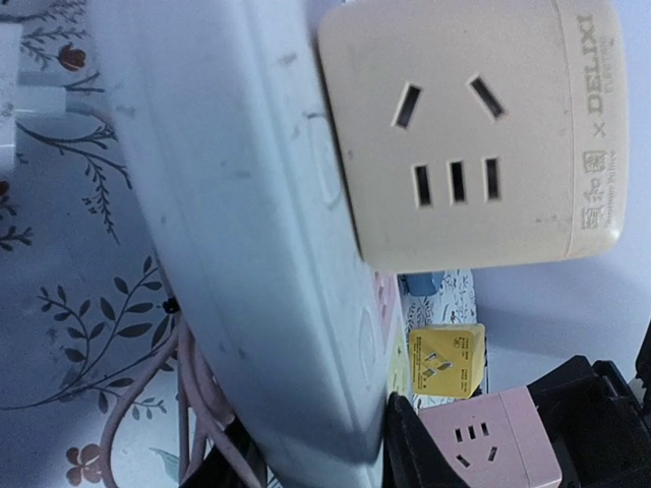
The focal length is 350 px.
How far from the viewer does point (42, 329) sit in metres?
0.079

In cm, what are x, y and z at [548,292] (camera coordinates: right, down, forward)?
(39.0, 9.1, 50.6)

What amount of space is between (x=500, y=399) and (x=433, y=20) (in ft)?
0.545

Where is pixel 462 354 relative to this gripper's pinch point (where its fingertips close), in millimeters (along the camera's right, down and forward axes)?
(116, 44, 168)

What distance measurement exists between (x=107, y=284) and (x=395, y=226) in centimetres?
9.4

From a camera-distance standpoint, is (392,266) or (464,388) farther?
(464,388)

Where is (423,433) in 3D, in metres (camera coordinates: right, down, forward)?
(0.024, 0.046, 0.071)

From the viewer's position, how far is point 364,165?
2.42 inches

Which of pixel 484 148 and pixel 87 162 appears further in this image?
pixel 87 162

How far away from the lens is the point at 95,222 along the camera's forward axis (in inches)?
3.86

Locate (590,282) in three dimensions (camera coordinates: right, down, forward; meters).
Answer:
(0.453, 0.072, 0.464)

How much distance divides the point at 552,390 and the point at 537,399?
0.010 m

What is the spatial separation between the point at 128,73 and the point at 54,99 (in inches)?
3.16

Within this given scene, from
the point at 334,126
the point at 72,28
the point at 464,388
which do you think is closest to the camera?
the point at 334,126

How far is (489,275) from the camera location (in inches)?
21.32

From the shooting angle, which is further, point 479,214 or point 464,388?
point 464,388

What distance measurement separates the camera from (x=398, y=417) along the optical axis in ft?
0.258

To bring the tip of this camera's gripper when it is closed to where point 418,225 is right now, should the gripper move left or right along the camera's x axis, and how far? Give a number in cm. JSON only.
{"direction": "right", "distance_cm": 1.8}

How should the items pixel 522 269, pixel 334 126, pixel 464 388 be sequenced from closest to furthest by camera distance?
1. pixel 334 126
2. pixel 464 388
3. pixel 522 269

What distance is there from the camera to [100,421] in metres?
0.089

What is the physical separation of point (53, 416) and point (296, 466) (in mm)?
79

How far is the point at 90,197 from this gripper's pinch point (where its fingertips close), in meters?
0.101

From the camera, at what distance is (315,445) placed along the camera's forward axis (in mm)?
65

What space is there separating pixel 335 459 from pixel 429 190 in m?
0.060

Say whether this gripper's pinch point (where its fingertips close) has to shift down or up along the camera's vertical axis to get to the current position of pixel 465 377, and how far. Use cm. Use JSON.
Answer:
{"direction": "down", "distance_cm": 6.4}

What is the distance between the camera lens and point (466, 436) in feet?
0.437

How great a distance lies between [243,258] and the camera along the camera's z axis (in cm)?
4.8
